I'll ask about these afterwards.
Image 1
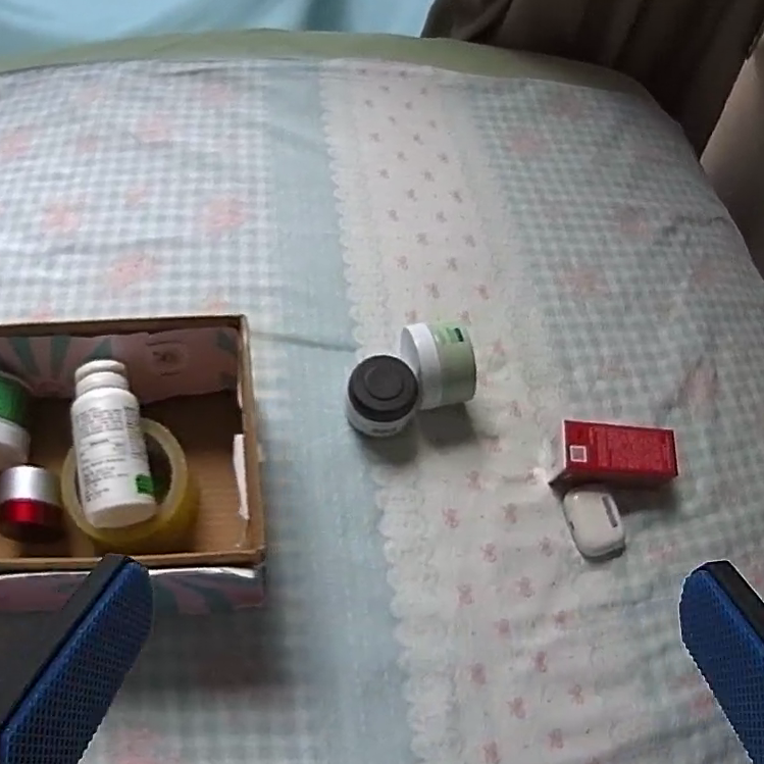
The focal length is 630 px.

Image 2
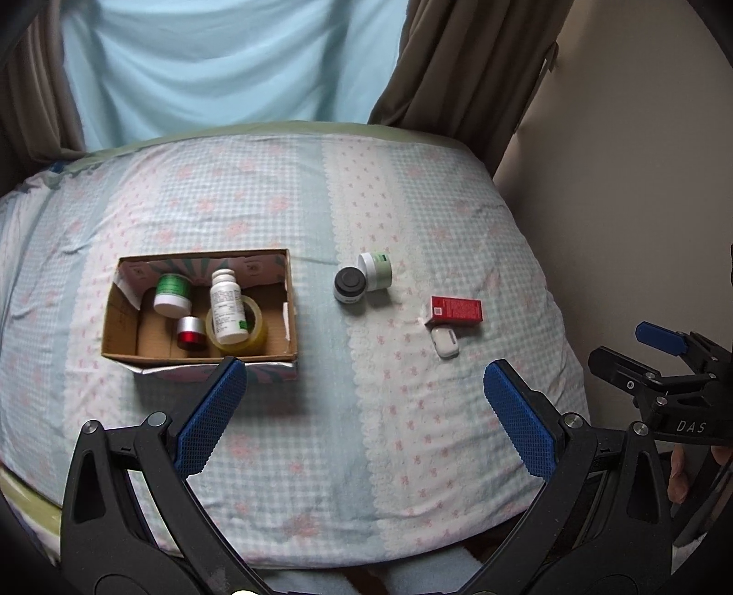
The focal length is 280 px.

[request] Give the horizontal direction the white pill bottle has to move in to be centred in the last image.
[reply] right
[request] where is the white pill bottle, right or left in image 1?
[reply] left
